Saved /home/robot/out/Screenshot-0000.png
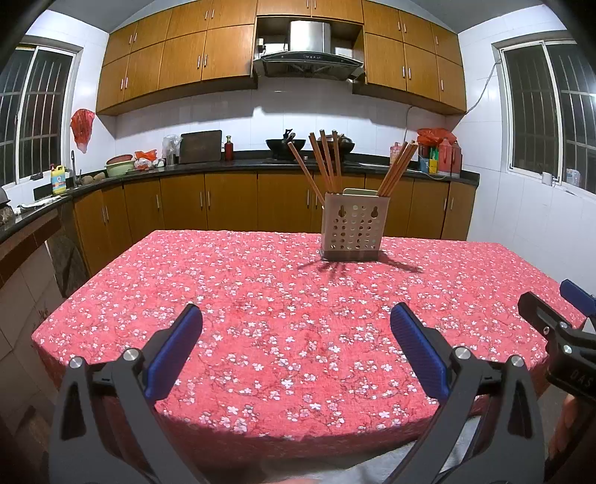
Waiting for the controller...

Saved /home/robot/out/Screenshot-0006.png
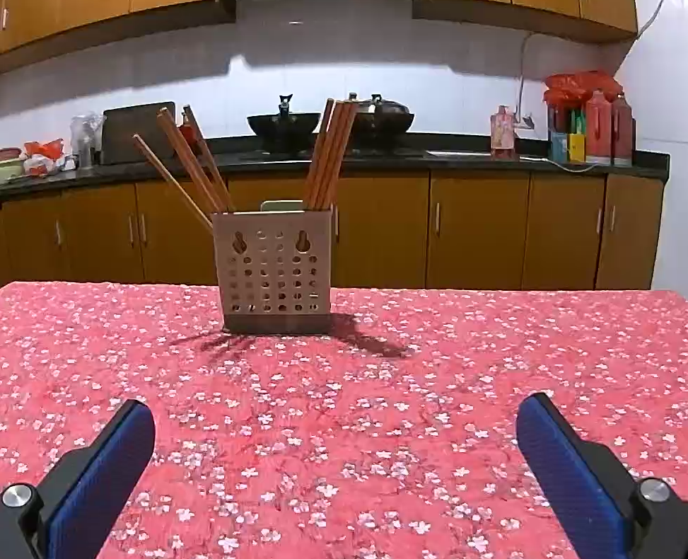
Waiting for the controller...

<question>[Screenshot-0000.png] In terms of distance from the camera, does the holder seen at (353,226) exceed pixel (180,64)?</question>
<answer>No.</answer>
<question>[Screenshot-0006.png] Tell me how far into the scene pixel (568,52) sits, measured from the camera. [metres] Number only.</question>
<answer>1.917</answer>
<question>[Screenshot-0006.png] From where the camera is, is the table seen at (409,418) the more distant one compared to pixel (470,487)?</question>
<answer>Yes.</answer>
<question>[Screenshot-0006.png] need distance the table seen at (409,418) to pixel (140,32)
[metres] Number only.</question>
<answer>2.226</answer>
